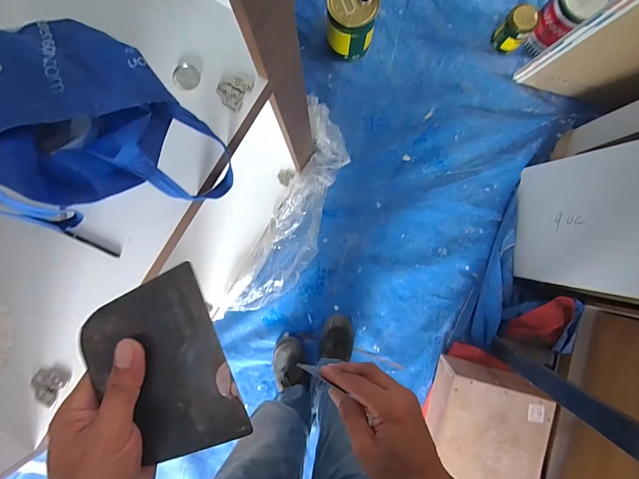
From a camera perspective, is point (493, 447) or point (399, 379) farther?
point (399, 379)

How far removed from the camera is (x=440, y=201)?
1171mm

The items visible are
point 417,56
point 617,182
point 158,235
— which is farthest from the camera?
point 417,56

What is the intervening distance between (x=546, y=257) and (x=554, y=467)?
0.677 m

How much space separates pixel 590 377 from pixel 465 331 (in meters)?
0.393

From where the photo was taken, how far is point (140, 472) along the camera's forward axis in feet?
0.829

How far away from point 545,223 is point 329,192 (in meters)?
0.709

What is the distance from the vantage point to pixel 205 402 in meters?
0.271

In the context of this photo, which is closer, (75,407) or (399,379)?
(75,407)

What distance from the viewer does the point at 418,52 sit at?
1.181 metres

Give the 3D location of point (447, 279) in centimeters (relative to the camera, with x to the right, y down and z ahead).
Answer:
(45.8, 14.3, 116.7)

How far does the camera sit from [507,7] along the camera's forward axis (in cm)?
117.9

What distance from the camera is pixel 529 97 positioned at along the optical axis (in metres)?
1.166

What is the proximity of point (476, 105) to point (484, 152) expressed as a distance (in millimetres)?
174

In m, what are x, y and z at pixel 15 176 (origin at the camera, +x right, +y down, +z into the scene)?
(-0.334, -0.069, 0.373)

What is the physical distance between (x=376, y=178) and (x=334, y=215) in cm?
20.3

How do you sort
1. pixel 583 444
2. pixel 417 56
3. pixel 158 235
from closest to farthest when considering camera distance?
pixel 158 235
pixel 583 444
pixel 417 56

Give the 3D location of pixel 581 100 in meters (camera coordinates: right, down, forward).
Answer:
(0.902, -0.478, 1.095)

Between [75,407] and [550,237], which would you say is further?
[550,237]

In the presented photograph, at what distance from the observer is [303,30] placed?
119.8 centimetres

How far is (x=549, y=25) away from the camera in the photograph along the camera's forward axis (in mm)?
1063

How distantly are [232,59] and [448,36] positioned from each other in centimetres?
100.4

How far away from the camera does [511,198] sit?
115.9 cm
